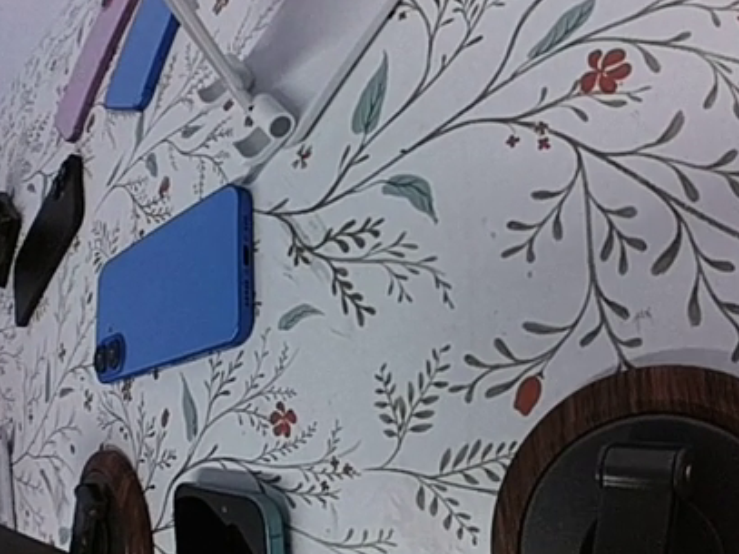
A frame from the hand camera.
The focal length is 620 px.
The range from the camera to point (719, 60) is 13.8 cm.
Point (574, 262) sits 15.9 cm from the camera.
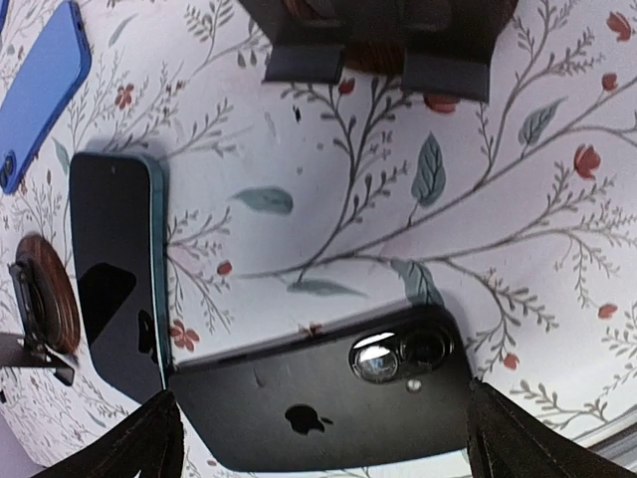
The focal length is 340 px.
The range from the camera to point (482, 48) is 7.3 cm.
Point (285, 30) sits 8.7 cm from the camera.
